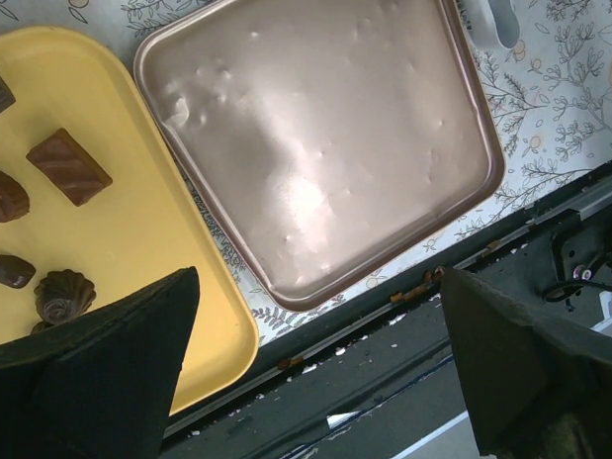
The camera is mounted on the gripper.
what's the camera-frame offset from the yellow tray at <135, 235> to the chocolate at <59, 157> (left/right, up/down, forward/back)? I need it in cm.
2 centimetres to the left; 4 centimetres up; 3 centimetres back
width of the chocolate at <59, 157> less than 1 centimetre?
no
